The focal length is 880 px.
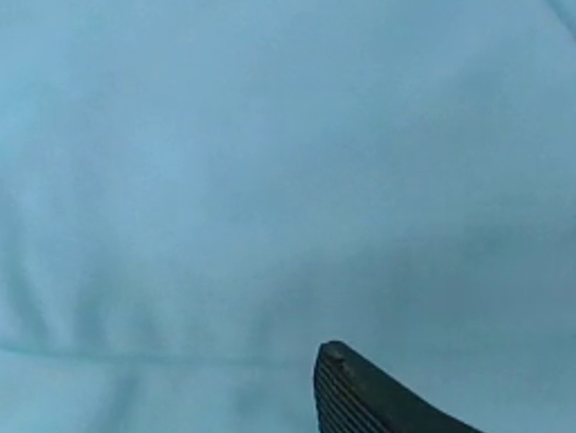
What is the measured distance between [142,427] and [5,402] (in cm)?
4.3

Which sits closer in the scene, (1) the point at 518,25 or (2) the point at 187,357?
(1) the point at 518,25

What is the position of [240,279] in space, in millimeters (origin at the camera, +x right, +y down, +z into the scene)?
(-13, 17, 232)

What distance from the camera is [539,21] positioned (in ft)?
0.672

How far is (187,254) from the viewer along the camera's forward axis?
0.235 m

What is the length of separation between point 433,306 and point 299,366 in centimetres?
3.8

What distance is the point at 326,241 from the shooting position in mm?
224

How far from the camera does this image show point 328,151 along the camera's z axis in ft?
0.726

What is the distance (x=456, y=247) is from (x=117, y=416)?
0.104m

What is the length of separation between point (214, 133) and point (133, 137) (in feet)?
0.076

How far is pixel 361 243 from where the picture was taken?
0.728 ft

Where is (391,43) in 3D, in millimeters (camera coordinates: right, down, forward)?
(23, -40, 214)

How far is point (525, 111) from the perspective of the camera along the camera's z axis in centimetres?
20.8

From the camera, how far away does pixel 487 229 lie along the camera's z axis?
214 mm

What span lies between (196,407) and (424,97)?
0.101m

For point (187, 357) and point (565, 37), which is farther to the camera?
point (187, 357)

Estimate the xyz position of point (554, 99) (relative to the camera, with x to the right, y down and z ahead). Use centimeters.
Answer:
(5.8, -2.5, 20.6)

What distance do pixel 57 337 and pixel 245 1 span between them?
0.350 feet

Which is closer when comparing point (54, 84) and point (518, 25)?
point (518, 25)

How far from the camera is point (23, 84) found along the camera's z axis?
24.0 cm

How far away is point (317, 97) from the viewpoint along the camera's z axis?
0.220 metres
